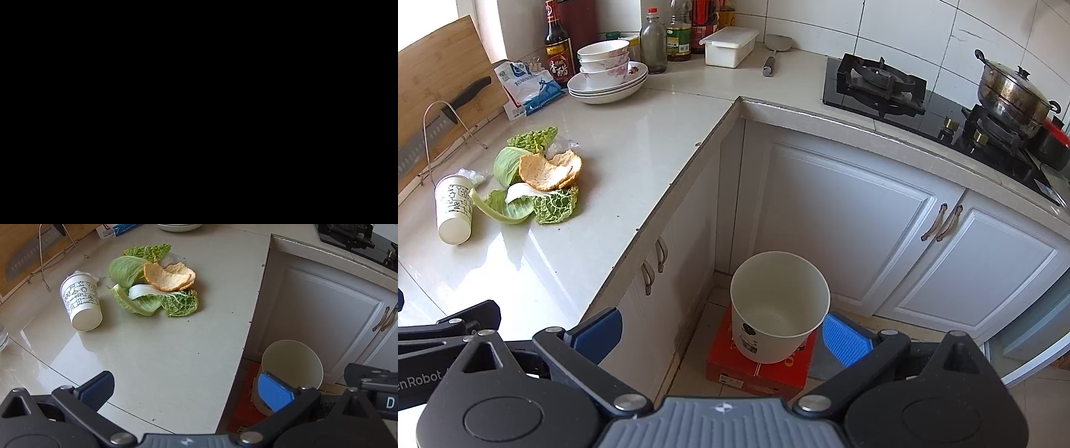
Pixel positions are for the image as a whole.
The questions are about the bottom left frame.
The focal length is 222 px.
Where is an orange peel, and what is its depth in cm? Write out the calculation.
Pixel: (170, 277)
Edges: (144, 277), (195, 276)
Apparent size = sqrt((195 - 144)^2 + (277 - 276)^2) = 51 px
Actual size ≈ 9.5 cm
Distance = focal length * actual size / apparent size = 222 * 9.5 / 51 = 41.4 cm
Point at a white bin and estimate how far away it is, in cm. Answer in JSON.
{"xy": [293, 364], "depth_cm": 84.6}
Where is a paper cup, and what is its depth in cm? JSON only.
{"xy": [82, 302], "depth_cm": 32.4}
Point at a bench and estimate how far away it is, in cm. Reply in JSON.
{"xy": [160, 359], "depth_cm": 31.7}
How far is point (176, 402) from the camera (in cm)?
27.0
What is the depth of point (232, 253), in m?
0.53
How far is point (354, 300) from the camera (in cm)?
68.1
